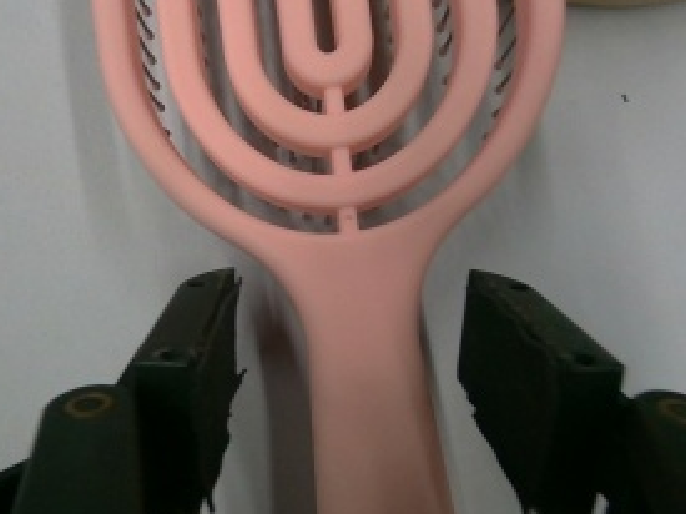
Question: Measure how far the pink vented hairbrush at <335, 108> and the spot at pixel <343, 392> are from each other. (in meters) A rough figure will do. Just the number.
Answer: 0.05

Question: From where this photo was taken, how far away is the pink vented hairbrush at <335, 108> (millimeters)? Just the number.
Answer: 93

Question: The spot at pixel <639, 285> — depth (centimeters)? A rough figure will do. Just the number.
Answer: 13

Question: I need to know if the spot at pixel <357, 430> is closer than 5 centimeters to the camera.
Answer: No

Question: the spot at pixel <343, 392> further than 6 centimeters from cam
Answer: Yes

